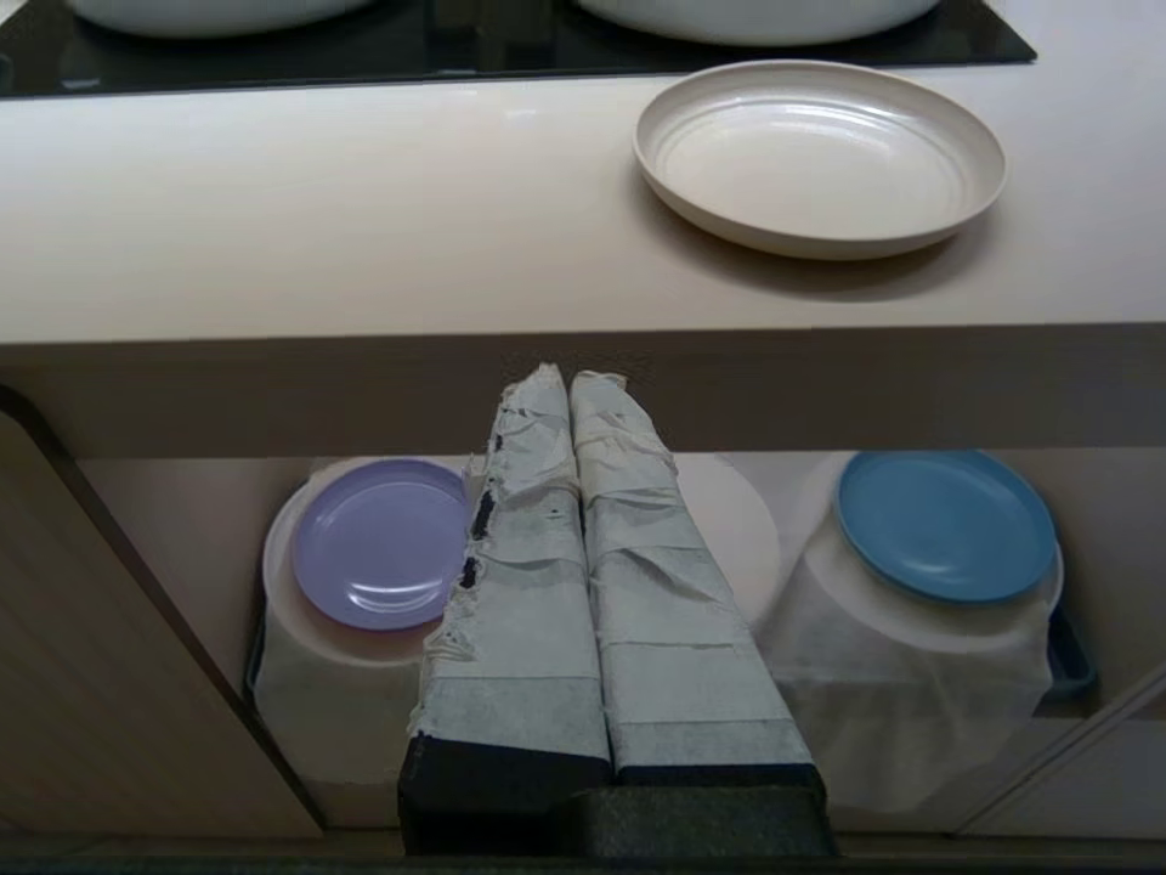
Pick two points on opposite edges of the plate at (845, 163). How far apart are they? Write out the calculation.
True size ≈ 19.8 cm
Endpoints: (635, 142), (1005, 179)
Size in pixels = √((1005 − 635)² + (179 − 142)²) = 372 px
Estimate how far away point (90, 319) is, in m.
0.409
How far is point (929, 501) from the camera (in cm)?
79.6
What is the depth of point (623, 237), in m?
0.433
